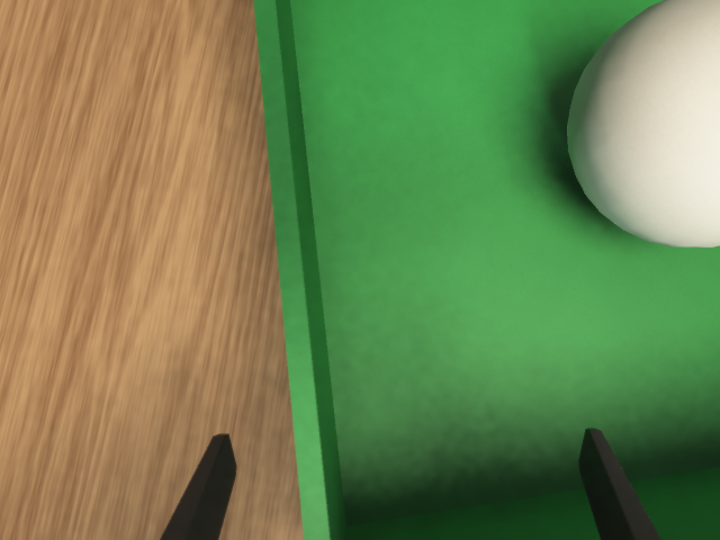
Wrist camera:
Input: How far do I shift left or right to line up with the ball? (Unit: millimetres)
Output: Roughly 66 mm to the right.
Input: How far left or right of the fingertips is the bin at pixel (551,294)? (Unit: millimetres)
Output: Around 46 mm to the right.
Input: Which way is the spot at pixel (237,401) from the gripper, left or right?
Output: It's left for the spot at pixel (237,401).
